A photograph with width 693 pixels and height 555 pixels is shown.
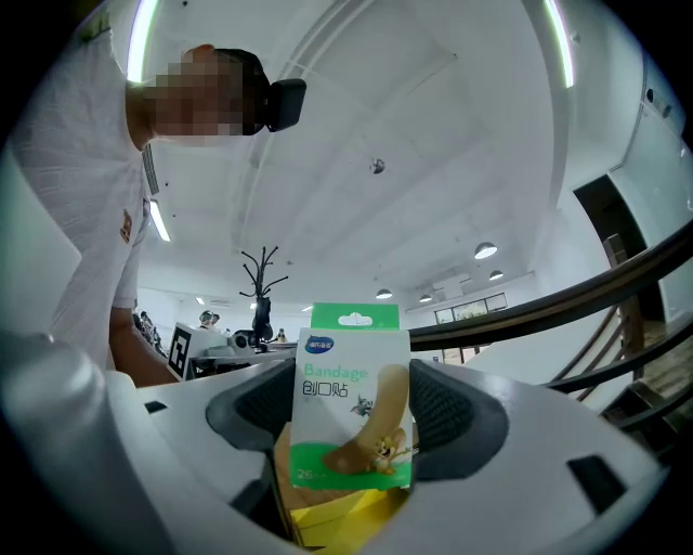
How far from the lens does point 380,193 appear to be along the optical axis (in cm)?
339.9

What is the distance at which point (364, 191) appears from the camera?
10.969 ft

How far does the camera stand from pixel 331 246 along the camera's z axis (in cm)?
501.0

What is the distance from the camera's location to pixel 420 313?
23.503ft

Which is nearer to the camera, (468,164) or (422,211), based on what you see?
(468,164)

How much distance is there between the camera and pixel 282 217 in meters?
3.82

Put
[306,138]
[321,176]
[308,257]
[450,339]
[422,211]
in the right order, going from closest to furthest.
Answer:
[450,339]
[306,138]
[321,176]
[422,211]
[308,257]

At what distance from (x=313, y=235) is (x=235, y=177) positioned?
2.48 metres

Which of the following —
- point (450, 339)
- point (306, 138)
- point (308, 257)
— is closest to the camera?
point (450, 339)

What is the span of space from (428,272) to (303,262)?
495.7cm

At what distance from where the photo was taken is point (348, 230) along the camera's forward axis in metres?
4.41

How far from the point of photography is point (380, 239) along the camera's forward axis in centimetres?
475.8

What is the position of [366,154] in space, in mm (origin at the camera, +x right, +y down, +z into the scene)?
(348, -2331, 2581)

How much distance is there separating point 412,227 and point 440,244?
136.6cm

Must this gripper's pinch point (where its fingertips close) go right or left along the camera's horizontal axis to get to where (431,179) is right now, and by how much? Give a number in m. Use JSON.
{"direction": "right", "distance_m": 1.817}

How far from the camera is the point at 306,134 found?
2.17m

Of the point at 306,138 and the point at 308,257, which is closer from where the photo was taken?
the point at 306,138

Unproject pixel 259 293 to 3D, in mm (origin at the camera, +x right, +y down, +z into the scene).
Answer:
(-727, 103, 1253)

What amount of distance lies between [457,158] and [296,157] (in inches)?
124.44

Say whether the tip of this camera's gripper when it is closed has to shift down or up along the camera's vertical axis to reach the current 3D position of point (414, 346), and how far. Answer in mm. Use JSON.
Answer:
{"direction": "down", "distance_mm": 174}

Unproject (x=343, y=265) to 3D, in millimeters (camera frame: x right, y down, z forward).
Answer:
(-141, -570, 5927)

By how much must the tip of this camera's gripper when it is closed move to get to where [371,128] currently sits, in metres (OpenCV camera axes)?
(0.411, -2.592, 2.032)

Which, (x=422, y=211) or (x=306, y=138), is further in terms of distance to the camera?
(x=422, y=211)

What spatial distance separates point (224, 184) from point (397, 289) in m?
7.50

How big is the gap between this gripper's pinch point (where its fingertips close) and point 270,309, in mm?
1302

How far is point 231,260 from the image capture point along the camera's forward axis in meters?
4.44

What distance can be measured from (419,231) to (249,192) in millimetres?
4409
